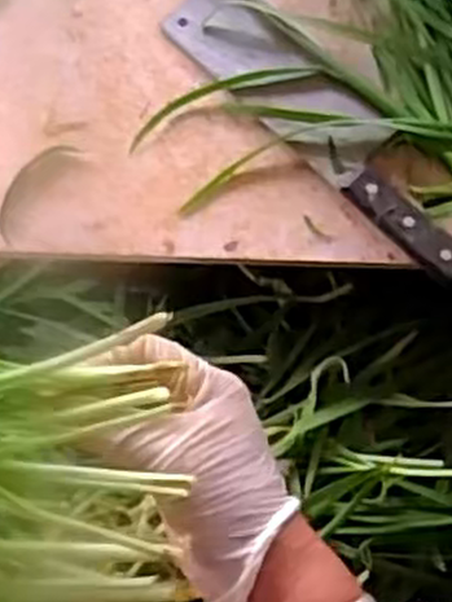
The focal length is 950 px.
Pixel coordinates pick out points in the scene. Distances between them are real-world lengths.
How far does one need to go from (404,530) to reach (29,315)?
409 millimetres

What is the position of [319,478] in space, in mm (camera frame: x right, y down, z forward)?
(61, 115, 619)

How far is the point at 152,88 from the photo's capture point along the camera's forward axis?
0.647 meters

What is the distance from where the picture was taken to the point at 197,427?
1.365ft

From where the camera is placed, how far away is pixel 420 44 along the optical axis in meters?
0.640

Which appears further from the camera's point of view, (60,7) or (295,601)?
(60,7)

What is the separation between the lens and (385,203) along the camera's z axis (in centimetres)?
60.5

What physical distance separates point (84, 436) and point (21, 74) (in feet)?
1.126

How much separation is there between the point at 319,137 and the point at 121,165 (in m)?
0.133

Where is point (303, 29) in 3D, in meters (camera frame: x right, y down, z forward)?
(0.054, -0.189, 0.650)

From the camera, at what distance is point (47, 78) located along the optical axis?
2.145 ft

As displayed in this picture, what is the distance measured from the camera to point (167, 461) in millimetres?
410

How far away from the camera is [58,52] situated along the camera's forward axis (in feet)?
2.161

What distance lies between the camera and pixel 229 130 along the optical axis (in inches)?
25.06

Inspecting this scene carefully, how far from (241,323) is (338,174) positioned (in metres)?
0.149

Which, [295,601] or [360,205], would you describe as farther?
[360,205]

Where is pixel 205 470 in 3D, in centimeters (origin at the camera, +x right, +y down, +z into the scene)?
(-0.9, 7.3, 41.4)

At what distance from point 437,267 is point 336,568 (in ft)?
0.792

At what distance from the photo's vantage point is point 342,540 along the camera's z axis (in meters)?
0.606

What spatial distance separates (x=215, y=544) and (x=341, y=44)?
0.381 meters
